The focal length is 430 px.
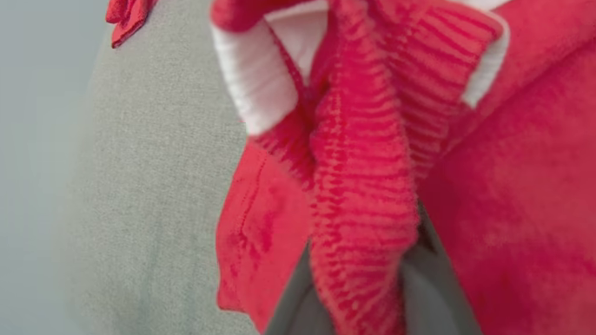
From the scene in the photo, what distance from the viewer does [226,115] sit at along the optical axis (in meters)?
0.29

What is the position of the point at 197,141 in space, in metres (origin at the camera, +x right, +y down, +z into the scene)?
(-0.069, -0.018, 0.313)

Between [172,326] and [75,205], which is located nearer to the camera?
[172,326]

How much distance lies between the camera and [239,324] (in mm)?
255

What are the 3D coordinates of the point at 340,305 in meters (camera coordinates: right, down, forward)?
(0.007, 0.022, 0.070)

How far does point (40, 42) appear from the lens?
0.88 m

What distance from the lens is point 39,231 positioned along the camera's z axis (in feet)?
3.06

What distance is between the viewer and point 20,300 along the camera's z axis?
3.081 ft

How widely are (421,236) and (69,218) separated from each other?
1.536 ft

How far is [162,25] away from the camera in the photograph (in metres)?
0.40

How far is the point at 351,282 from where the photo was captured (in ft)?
0.23

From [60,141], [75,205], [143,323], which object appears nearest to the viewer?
[143,323]

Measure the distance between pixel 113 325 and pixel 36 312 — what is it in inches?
28.59

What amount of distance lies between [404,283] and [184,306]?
255 mm

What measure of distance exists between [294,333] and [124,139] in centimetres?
37.3

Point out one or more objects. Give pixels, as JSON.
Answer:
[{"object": "red ribbing", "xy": [357, 192]}]

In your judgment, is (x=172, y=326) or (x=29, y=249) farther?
(x=29, y=249)

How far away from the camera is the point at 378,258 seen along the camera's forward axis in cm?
7.1
